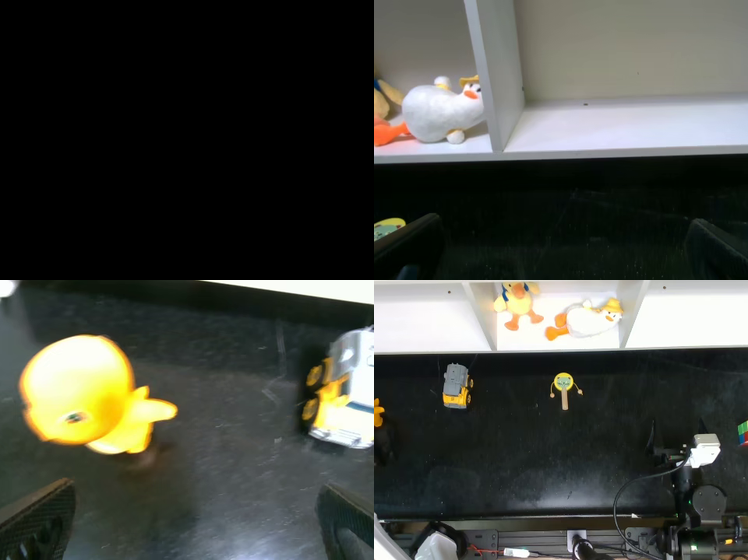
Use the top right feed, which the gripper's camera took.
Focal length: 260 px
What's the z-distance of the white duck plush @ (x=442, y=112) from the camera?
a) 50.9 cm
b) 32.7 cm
b) 32.7 cm

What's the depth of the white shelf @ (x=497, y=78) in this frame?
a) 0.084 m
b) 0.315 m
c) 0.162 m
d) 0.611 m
b) 0.315 m

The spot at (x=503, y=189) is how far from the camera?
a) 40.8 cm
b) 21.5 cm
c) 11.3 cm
a) 40.8 cm

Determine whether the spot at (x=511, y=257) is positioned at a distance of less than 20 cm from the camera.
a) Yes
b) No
b) No

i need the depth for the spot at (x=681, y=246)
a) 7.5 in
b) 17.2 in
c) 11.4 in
c) 11.4 in

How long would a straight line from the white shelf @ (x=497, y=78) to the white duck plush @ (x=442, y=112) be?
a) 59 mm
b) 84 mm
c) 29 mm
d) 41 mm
b) 84 mm

